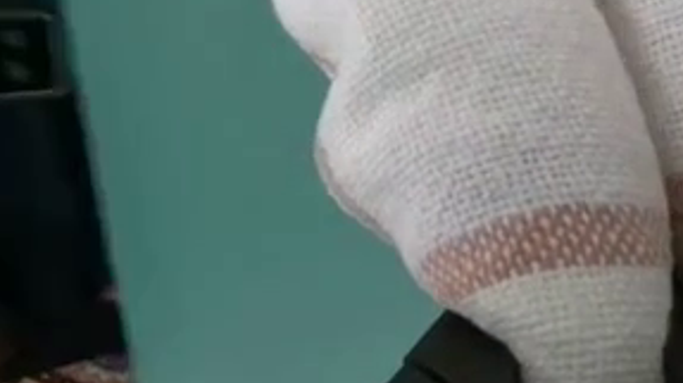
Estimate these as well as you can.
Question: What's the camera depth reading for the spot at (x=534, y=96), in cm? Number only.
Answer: 8.7

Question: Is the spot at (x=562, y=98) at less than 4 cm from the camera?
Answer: nope

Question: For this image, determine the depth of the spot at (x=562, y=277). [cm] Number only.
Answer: 7.9

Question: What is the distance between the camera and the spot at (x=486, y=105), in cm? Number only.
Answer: 8.8

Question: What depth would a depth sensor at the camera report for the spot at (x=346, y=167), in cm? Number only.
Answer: 9.6

